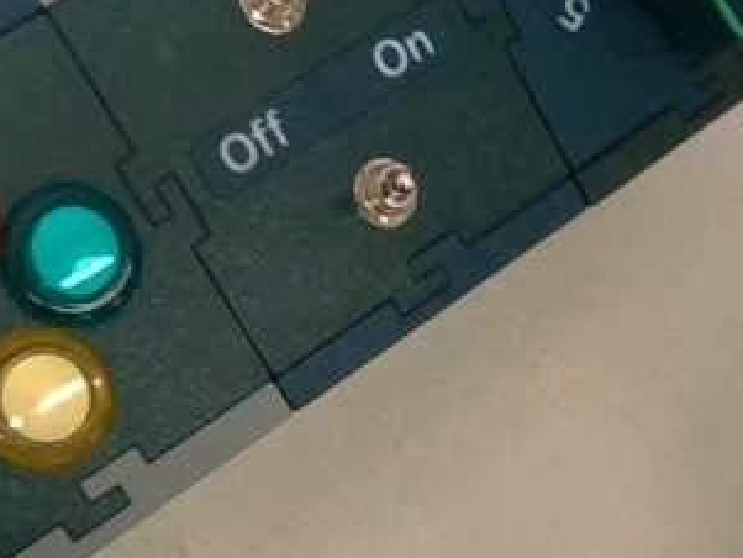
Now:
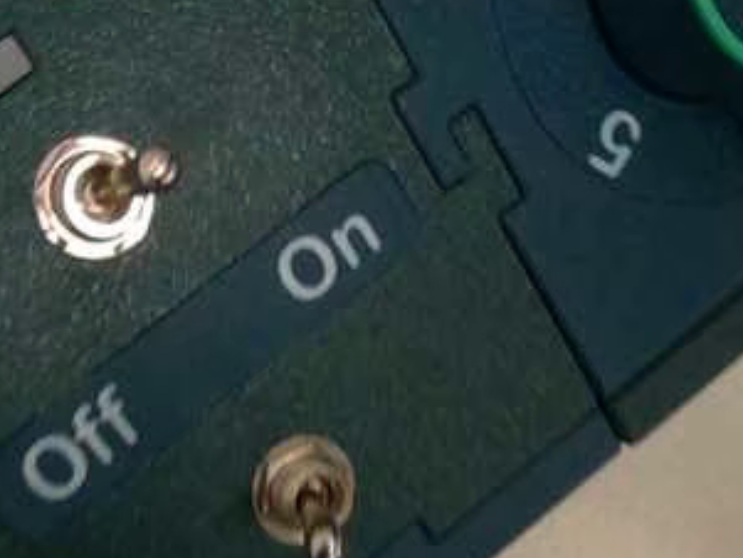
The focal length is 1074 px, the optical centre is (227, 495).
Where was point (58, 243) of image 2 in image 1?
[249, 21]
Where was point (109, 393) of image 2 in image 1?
[273, 113]
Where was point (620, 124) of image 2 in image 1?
[577, 1]
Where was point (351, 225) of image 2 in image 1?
[417, 37]
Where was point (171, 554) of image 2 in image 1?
[303, 221]
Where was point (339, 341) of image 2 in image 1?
[410, 105]
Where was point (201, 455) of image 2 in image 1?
[324, 161]
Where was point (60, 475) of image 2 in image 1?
[241, 157]
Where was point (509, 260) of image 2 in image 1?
[511, 72]
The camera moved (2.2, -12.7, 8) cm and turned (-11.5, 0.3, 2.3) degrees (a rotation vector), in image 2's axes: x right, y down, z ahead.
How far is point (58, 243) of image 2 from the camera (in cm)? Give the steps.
In image 1: (249, 21)
Lens distortion: small
Corrected for the turn = (249, 21) rotated by (11.5, -0.3, -2.3) degrees = (220, -266)
Disparity in y = -266 - 243 = -509 px
Pixels from centre = -266 - 495 = -761 px
Depth = (focal length * move down - pixels from centre * move ahead) / disparity = (1074 * (-12.7) - (-761) * 8) / (-509) = (-13639.8 - (-6088)) / (-509) = -7551.8 / (-509) = 14.8 cm
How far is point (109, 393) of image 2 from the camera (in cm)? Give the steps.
In image 1: (273, 113)
Lens distortion: small
Corrected for the turn = (273, 113) rotated by (11.5, -0.3, -2.3) degrees = (250, -154)
Disparity in y = -154 - 393 = -547 px
Pixels from centre = -154 - 495 = -649 px
Depth = (focal length * move down - pixels from centre * move ahead) / disparity = (1074 * (-12.7) - (-649) * 8) / (-547) = (-13639.8 - (-5192)) / (-547) = -8447.8 / (-547) = 15.4 cm
